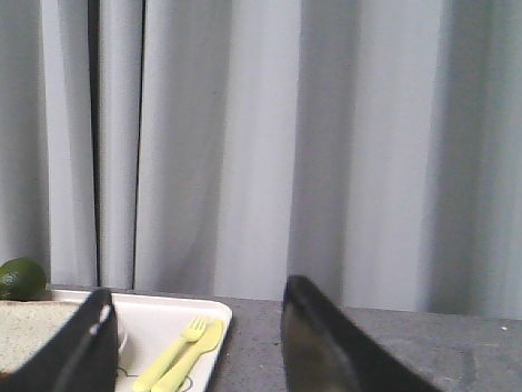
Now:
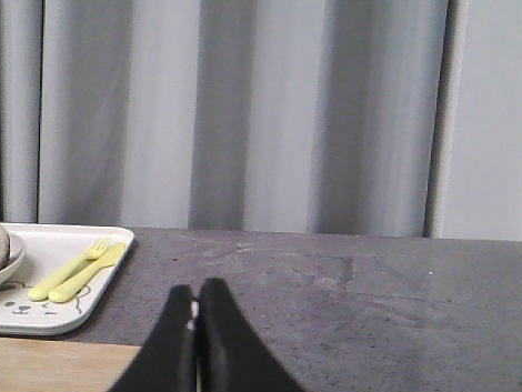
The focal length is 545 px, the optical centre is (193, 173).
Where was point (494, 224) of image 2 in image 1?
out of view
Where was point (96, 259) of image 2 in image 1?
[195, 341]
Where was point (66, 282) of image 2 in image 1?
[168, 373]
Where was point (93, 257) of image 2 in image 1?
[193, 339]
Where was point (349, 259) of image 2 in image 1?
[469, 351]
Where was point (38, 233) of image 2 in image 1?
[135, 305]
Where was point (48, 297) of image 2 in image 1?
[151, 391]
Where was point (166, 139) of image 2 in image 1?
[262, 207]
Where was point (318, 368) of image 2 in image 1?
out of view
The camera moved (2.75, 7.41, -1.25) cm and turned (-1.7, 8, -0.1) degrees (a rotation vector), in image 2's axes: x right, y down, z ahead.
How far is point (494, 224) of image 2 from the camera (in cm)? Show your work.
Match in image 1: out of view, so can't triangulate
Depth ≈ 72.7 cm
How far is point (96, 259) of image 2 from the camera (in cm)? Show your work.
Match in image 1: (195, 341)
Lens distortion: small
With the camera's turn undone = (195, 341) rotated by (1.7, -8, 0.1) degrees = (118, 325)
Parallax in y = 325 − 259 = 66 px
Pixels from centre = 325 − 173 = 152 px
Depth = (focal length × move down − pixels from centre × move ahead) / parallax = (545 × 7.41 − 152 × (-1.25)) / 66 = (4038.45 − (-190)) / 66 = 4228.45 / 66 = 64.1 cm
